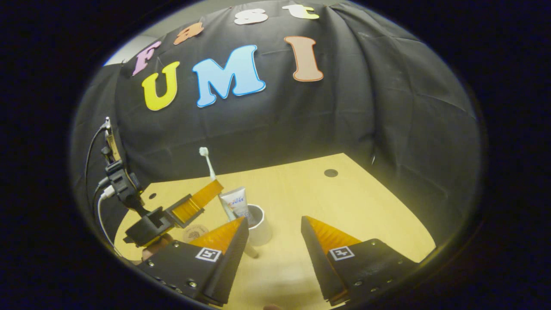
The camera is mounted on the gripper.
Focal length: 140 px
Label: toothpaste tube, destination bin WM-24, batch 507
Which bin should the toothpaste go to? Bin WM-24
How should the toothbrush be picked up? Grip it gently by the handle, keeping the bristles clean.
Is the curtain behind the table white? No, it's black
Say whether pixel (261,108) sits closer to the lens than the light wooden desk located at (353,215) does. no
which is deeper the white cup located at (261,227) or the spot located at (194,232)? That would be the spot located at (194,232).
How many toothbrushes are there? Just one
